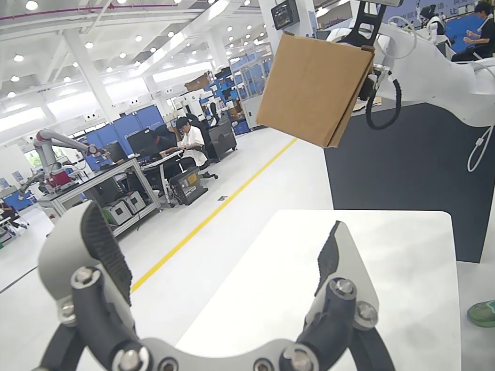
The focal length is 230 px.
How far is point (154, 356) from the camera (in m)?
0.060
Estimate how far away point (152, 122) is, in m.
5.049
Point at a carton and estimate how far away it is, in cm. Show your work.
Location: (312, 89)
Endpoints: (271, 69), (356, 100)
Apparent span = sqrt((356 - 271)^2 + (100 - 69)^2) = 90 px
Real span: about 7.9 cm
Distance = focal length * real span / apparent span = 230 * 7.9 / 90 = 20.2 cm
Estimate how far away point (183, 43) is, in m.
6.502
